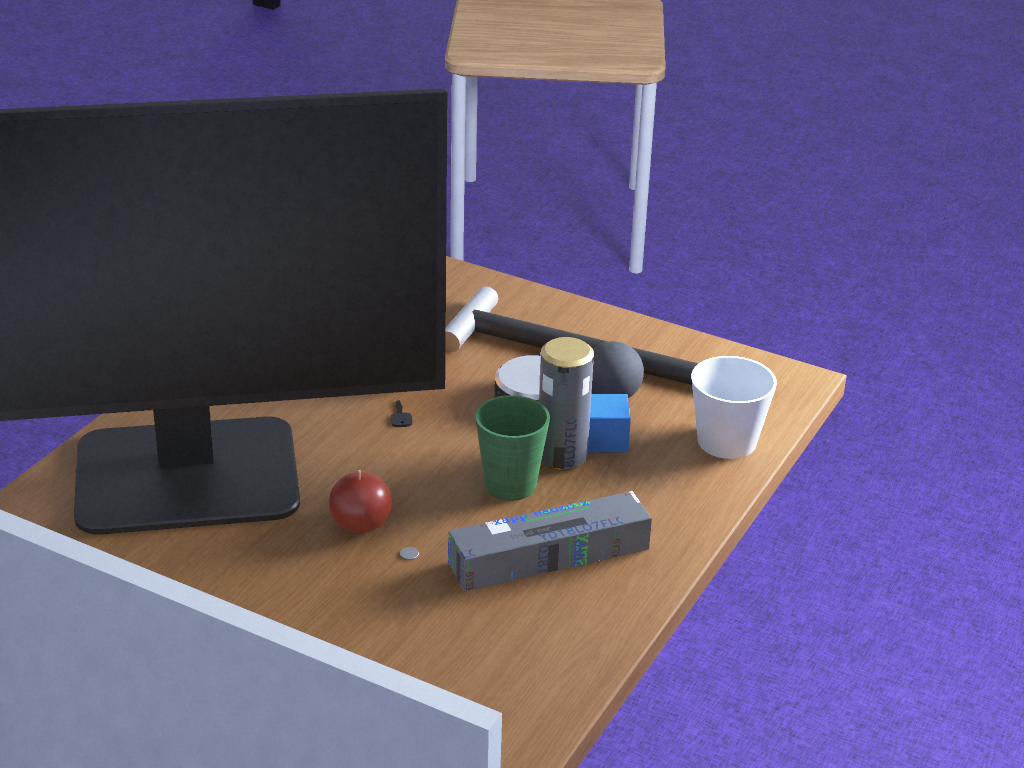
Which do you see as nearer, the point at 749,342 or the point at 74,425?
the point at 74,425

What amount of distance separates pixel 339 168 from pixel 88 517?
0.42 m

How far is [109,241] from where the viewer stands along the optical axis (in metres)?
1.66

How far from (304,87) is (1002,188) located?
1724mm

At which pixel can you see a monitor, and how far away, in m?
[216,284], 1.706 m

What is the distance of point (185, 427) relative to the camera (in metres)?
1.80

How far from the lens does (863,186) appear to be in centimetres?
416.3

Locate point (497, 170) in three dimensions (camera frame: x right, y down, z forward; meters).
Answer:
(-0.034, -0.496, 4.182)

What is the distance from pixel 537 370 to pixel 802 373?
1.008 feet

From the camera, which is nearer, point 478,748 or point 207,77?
point 478,748

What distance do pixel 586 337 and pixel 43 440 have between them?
60.73 inches

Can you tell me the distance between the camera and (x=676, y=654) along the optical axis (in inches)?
110.82

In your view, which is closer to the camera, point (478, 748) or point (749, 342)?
point (478, 748)

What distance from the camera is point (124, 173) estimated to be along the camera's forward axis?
1627 millimetres

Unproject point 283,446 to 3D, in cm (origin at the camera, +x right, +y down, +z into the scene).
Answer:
(-23.6, 6.5, 185.9)

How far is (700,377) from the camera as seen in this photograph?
1.89 m

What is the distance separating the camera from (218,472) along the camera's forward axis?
1.82 m

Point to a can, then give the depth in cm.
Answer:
[566,401], 180.2 cm

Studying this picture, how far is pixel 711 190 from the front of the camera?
4126 millimetres
